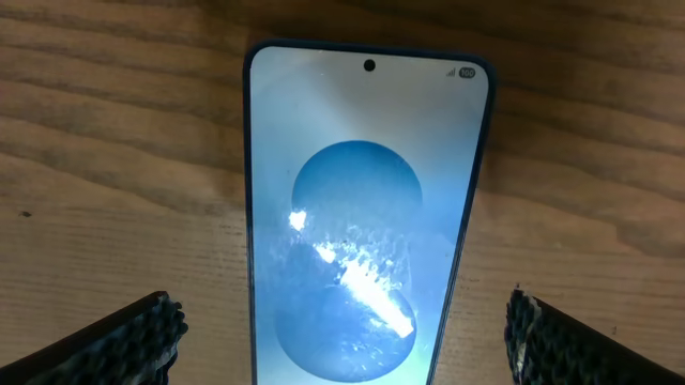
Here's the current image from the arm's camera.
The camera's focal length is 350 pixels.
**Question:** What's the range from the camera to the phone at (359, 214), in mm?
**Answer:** 117 millimetres

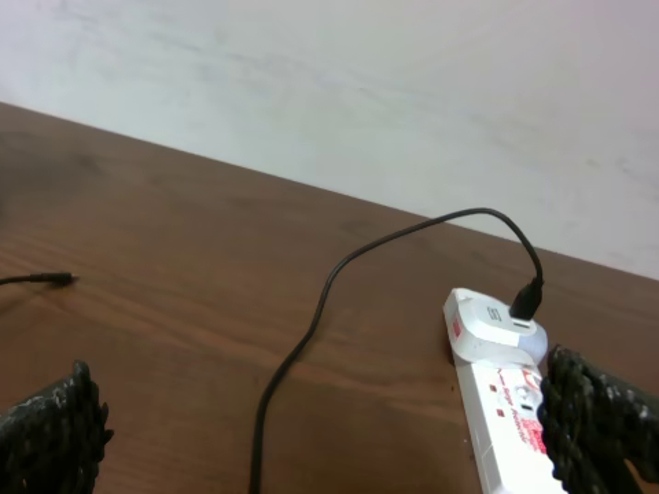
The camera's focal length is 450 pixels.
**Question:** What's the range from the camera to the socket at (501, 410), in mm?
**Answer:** 301 millimetres

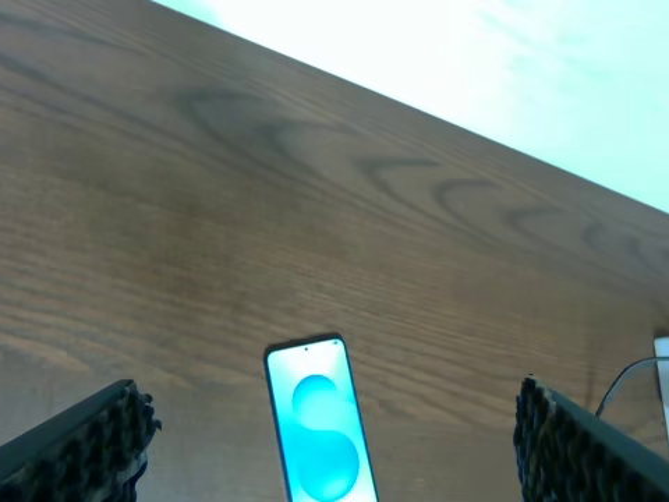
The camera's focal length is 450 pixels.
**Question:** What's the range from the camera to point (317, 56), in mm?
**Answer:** 492 millimetres

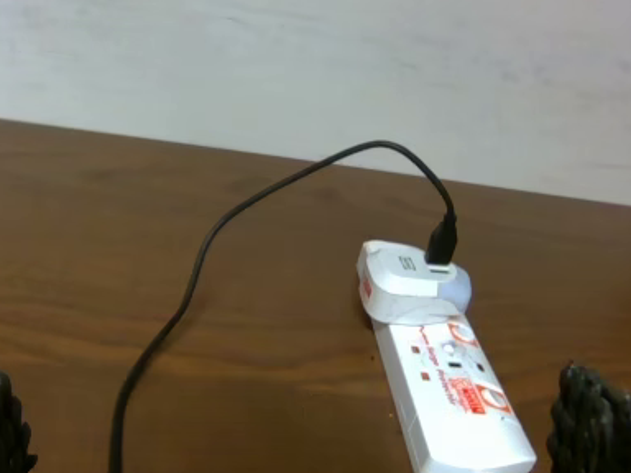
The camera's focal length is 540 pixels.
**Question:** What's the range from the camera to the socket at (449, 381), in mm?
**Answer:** 315 millimetres

